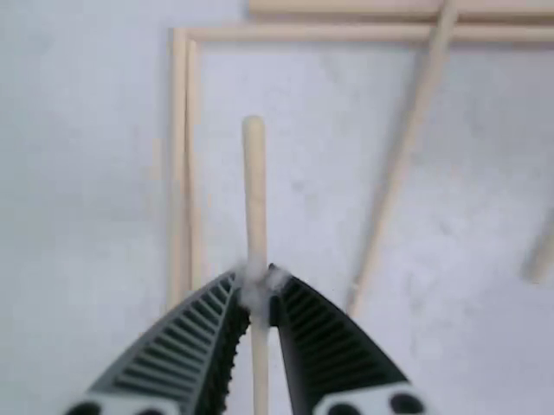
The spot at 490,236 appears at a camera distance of 7 inches.
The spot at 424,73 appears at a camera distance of 6 inches.
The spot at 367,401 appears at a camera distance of 3 inches.
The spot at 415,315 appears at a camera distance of 8 inches.
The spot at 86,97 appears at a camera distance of 7 inches.
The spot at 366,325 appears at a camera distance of 8 inches.
